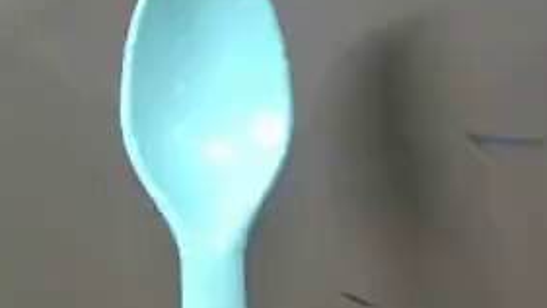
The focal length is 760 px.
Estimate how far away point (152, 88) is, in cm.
14.9
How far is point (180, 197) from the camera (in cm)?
14.7
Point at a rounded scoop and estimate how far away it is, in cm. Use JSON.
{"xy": [205, 86], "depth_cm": 14.9}
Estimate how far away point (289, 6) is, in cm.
17.8
